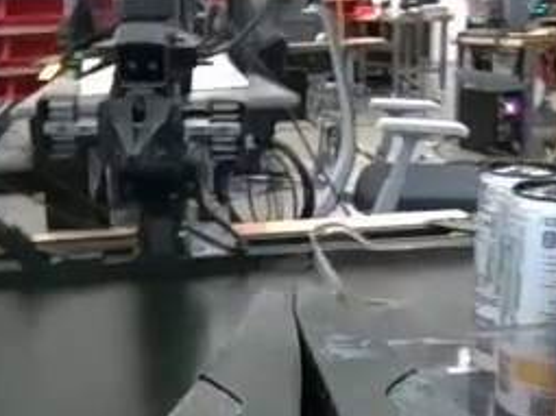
### How far does the spot at pixel x=27, y=212 lie from the point of view of this shot (cm)?
107.6 centimeters from the camera.

### How much greater is the camera distance to the spot at pixel x=452, y=22 than to the spot at pixel x=387, y=271 (cm)?
Estimated 427.0 centimeters.

### Need the farther of the spot at pixel x=59, y=375 and the spot at pixel x=550, y=114 from the camera.
The spot at pixel x=550, y=114 is the more distant one.

### Distance from camera to the spot at pixel x=164, y=142: does it exceed 40 centimeters?
Yes

### Depth to the spot at pixel x=86, y=325, please. Report lengths in cm.
Roughly 65.5 centimeters.

